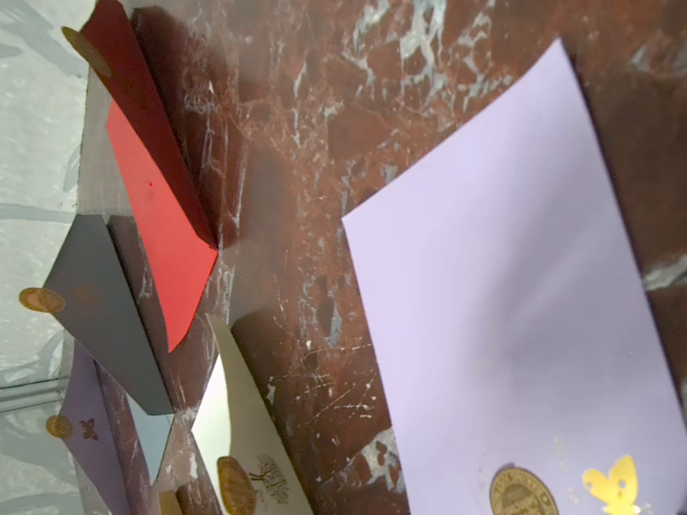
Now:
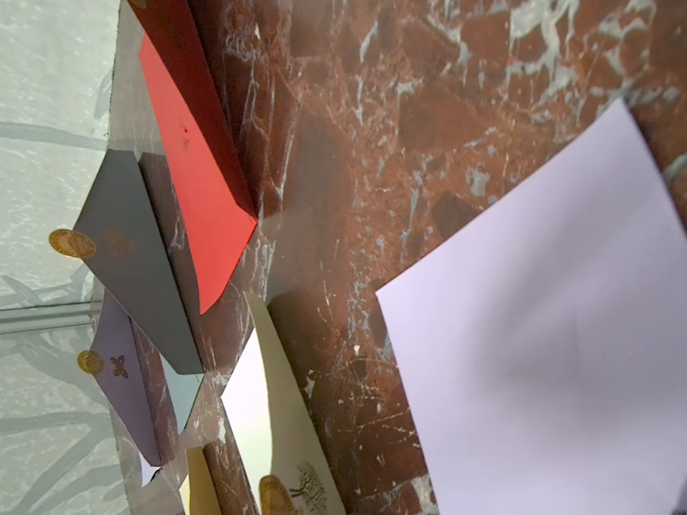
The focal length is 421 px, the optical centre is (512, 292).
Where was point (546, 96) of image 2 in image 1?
[429, 97]
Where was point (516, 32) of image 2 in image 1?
[405, 54]
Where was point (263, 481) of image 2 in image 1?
[221, 461]
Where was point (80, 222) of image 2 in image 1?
[49, 282]
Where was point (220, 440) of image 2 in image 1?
[192, 477]
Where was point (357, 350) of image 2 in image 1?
[309, 345]
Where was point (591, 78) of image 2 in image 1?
[457, 78]
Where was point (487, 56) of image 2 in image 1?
[386, 75]
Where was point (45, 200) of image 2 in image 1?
[13, 276]
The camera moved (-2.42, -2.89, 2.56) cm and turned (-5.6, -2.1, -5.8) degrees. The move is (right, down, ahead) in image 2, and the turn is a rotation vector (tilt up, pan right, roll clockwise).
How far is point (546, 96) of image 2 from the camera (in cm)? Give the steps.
Same point in image 1: (429, 97)
Lens distortion: small, but non-square pixels can throw off triangulation
Depth by eye ≈ 10.9 cm
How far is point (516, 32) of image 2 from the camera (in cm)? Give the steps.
Same point in image 1: (405, 54)
Lens distortion: small, but non-square pixels can throw off triangulation
Depth by eye ≈ 11.3 cm
